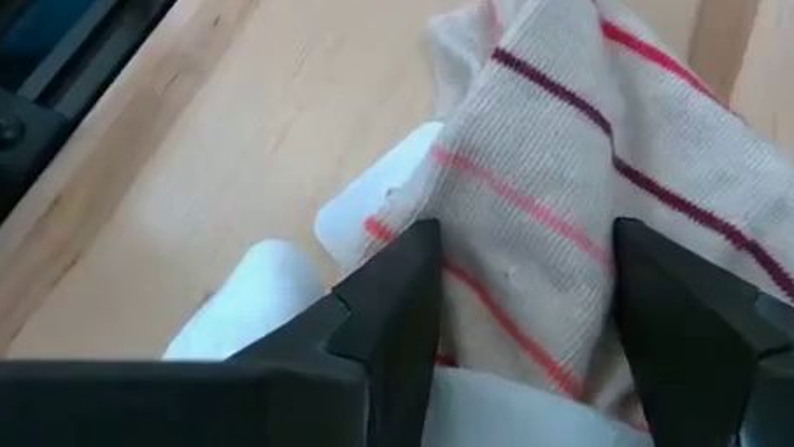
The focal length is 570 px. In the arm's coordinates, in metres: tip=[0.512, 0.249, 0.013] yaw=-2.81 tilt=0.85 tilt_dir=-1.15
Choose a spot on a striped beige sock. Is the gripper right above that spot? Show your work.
Striped beige sock: at (603, 227)
Where the gripper would land: (523, 246)
Error right in the picture ≈ 0.015 m
Error up in the picture ≈ -0.001 m
Picture right, in the arm's axes = (cos(yaw), sin(yaw)) = (cos(-2.81), sin(-2.81)) = (-0.946, -0.326)
Picture up, in the arm's axes = (-sin(yaw), cos(yaw)) = (0.326, -0.946)
Move = error right · picture right + error up · picture up = 0.015 · (-0.946, -0.326) + (-0.001) · (0.326, -0.946) = (-0.015, -0.004) m
Target = tip + move = (0.512, 0.249) + (-0.015, -0.004) = (0.497, 0.245) m
Distance to move = √((-0.015)² + (-0.004)²) = 0.016 m
Lined up (within 0.02 m)? 0.016 < 0.02, so yes
